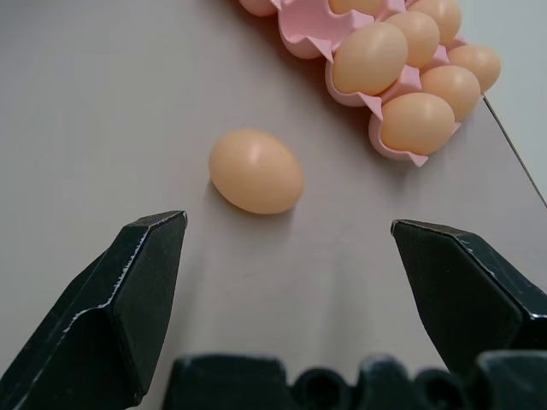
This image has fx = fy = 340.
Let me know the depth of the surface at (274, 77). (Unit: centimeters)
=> 22.0 cm
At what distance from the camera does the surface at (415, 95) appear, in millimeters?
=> 201 mm
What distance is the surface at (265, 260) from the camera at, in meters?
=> 0.163 m
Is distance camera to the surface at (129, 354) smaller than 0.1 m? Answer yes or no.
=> Yes
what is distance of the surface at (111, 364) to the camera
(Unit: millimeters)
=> 61 mm
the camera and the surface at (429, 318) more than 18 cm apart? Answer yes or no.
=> No
